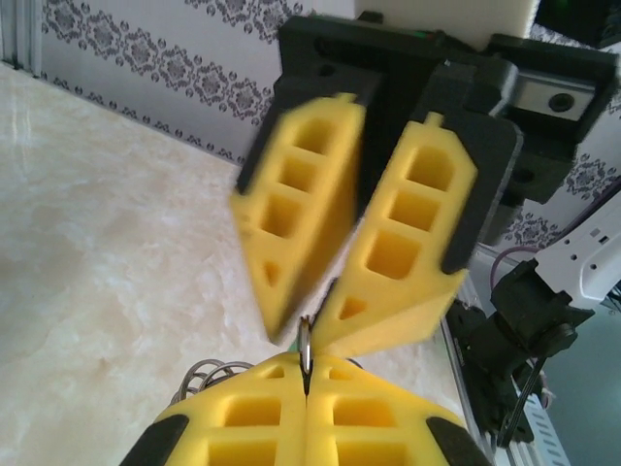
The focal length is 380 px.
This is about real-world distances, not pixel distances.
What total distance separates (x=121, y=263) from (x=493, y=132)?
1.207 feet

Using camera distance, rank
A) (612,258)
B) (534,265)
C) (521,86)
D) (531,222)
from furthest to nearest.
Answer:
(531,222) > (534,265) > (612,258) > (521,86)

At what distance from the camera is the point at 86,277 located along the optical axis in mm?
349

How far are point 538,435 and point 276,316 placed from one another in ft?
1.591

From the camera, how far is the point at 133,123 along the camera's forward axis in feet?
1.887

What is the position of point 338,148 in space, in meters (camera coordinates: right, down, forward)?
(0.009, -0.023, 0.099)

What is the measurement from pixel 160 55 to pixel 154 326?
18.42 inches

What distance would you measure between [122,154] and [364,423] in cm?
52.4

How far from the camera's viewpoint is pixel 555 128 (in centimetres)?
11.1

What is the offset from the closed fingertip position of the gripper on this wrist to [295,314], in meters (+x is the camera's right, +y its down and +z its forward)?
(-0.003, -0.013, 0.010)

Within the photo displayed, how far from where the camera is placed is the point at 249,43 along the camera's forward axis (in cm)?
58.7

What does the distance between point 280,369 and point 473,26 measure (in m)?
0.110

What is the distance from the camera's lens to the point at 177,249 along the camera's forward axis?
1.383 feet

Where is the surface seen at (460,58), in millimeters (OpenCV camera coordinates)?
(42, -48, 103)

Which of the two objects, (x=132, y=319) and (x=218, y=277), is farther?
(x=218, y=277)

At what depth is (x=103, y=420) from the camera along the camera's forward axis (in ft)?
0.882

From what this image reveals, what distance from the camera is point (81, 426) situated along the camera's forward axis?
26.1cm

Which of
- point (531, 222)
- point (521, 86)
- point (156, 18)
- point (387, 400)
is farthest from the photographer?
point (531, 222)

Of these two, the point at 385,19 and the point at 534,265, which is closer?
the point at 385,19

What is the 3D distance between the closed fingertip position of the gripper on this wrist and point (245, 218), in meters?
0.042

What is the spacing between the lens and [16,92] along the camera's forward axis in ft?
1.684

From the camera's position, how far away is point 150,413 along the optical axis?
286 mm

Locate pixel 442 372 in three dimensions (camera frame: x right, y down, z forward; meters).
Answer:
(0.164, 0.161, 0.449)

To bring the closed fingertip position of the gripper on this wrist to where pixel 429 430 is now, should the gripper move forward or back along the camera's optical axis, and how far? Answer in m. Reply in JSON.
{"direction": "back", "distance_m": 0.034}

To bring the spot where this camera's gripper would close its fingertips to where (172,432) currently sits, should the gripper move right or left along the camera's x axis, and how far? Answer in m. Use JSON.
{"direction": "left", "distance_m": 0.021}

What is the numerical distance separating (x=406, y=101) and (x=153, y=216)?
0.388m

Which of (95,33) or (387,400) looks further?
(95,33)
